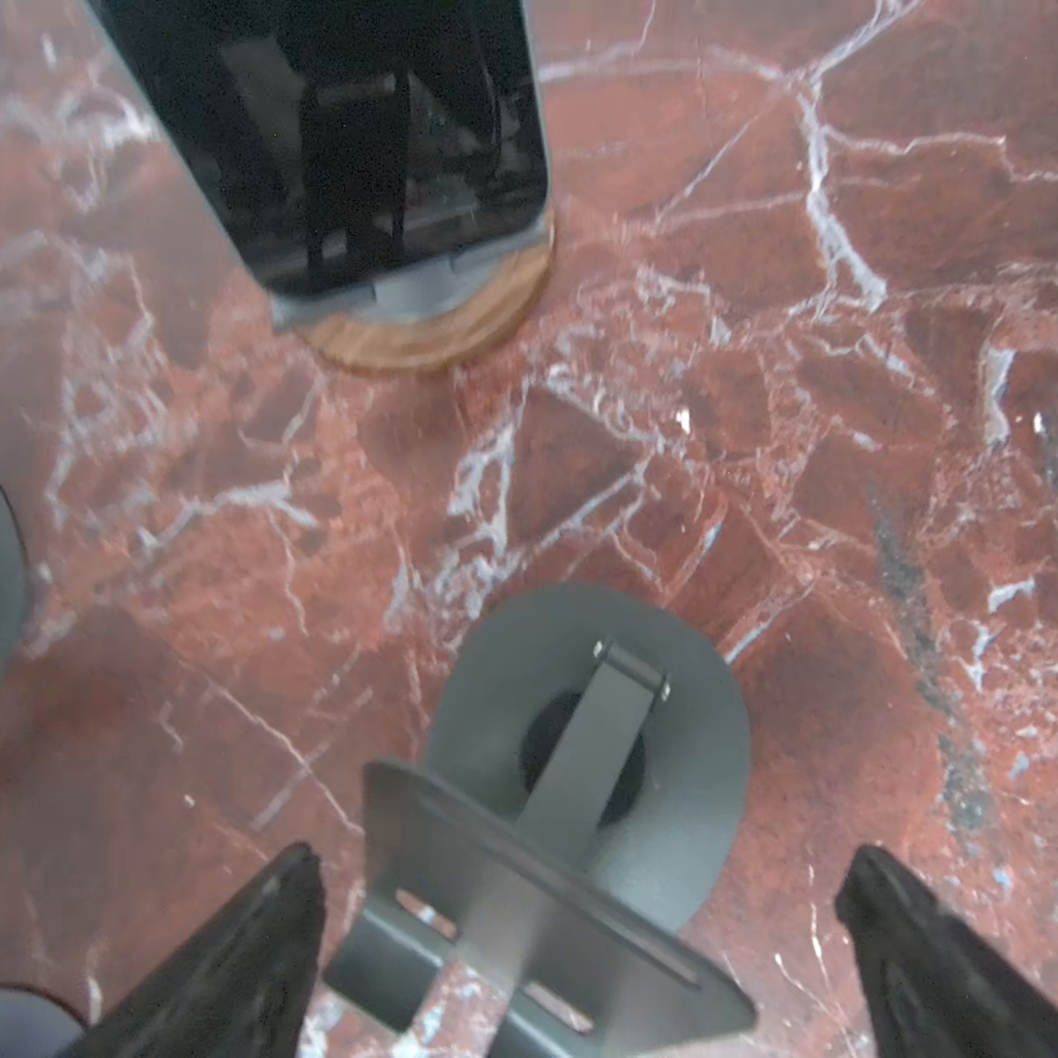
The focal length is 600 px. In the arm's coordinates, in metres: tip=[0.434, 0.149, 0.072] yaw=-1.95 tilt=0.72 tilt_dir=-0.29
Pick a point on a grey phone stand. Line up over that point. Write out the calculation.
Grey phone stand: at (624, 865)
Where the gripper would land: (588, 807)
Error right in the picture ≈ 0.008 m
Error up in the picture ≈ -0.013 m
Picture right, in the arm's axes = (cos(yaw), sin(yaw)) = (cos(-1.95), sin(-1.95)) = (-0.370, -0.929)
Picture up, in the arm's axes = (-sin(yaw), cos(yaw)) = (0.929, -0.370)
Move = error right × picture right + error up × picture up = 0.008 × (-0.370, -0.929) + (-0.013) × (0.929, -0.370) = (-0.015, -0.003) m
Goal = tip + move = (0.434, 0.149) + (-0.015, -0.003) = (0.419, 0.146) m
Length of the move = √((-0.015)² + (-0.003)²) = 0.015 m
Already lined up (within 0.02 m)? 0.015 < 0.02, so yes
